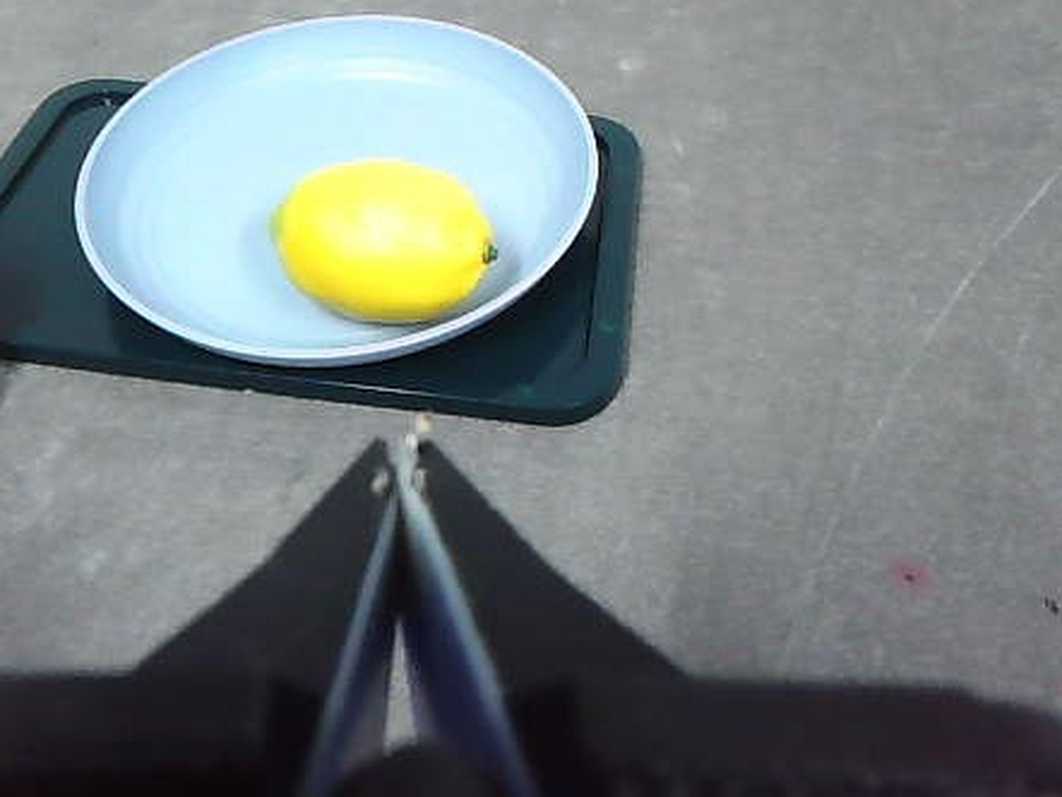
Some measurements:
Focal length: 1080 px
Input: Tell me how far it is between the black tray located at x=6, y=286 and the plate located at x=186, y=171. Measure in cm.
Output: 8.2 cm
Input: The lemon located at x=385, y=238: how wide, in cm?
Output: 7.3 cm
